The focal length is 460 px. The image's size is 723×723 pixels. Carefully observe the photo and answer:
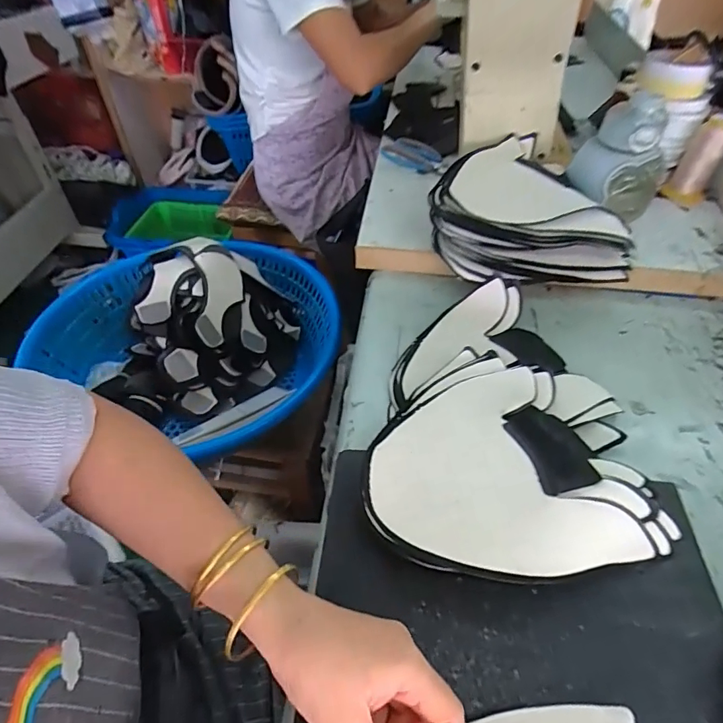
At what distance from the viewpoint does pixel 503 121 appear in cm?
67.3

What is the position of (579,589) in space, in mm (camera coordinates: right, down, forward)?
(165, 172, 343)

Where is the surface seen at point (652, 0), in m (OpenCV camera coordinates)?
(0.888, -1.102, 1.390)

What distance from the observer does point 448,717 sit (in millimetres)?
240

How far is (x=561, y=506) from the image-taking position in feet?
1.170

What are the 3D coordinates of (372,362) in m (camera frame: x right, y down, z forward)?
(0.013, 0.001, 0.540)

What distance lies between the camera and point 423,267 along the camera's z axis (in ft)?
2.102

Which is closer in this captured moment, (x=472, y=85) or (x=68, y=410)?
(x=68, y=410)

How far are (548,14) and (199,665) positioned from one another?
0.808m

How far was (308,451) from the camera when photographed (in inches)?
30.62

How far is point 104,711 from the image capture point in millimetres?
227

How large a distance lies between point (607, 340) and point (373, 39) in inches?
28.07

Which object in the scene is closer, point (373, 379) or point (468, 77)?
point (373, 379)

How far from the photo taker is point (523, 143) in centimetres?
68.0

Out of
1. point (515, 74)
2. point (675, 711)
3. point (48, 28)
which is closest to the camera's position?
point (675, 711)

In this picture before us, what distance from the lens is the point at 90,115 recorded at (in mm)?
2062

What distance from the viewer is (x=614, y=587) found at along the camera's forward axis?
344mm

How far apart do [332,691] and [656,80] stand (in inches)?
33.18

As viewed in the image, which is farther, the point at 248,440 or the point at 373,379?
the point at 248,440

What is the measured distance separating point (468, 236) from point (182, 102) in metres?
2.173

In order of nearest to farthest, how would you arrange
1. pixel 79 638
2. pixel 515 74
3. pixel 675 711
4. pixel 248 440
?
pixel 79 638
pixel 675 711
pixel 515 74
pixel 248 440

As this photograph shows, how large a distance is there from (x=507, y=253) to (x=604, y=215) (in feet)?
0.416

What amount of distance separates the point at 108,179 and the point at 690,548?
2318mm
